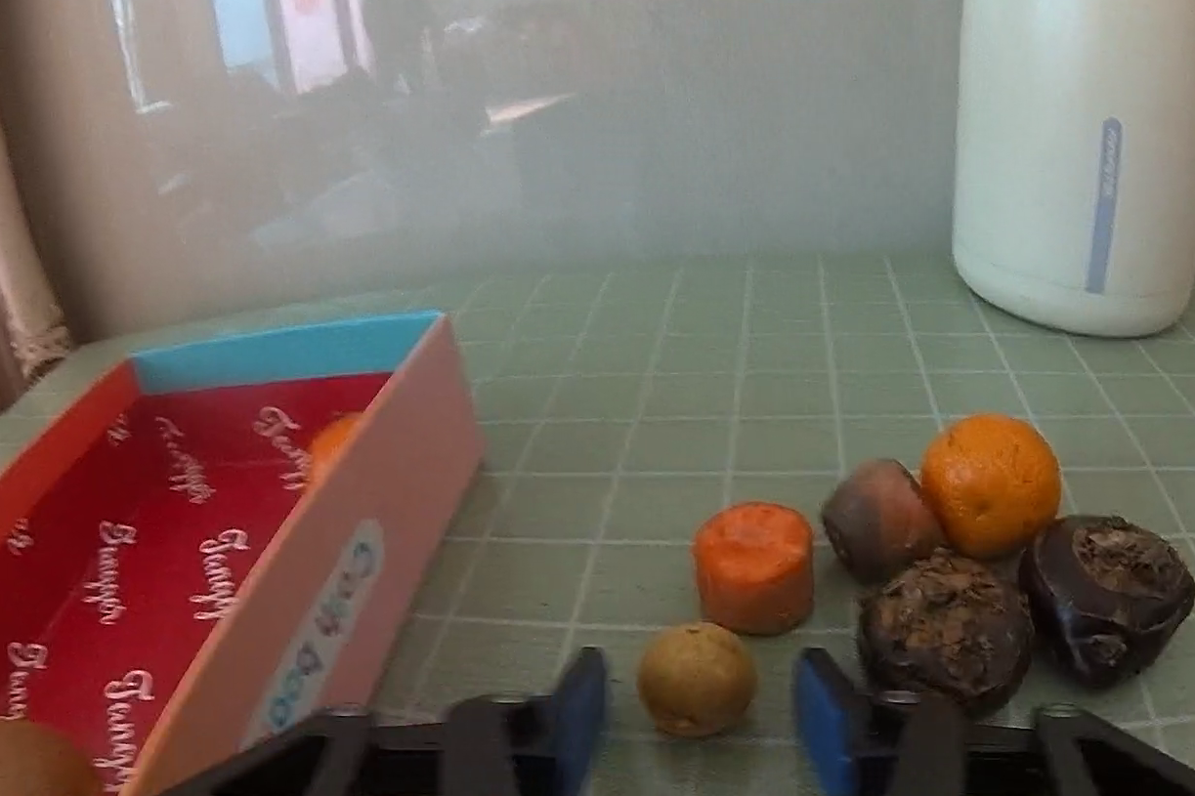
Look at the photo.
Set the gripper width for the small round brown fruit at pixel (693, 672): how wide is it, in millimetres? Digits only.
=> 26
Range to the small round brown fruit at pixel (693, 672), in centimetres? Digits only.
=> 14.8
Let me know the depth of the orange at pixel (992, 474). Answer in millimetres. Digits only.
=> 179
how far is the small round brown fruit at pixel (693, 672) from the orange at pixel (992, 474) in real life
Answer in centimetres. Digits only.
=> 9.4
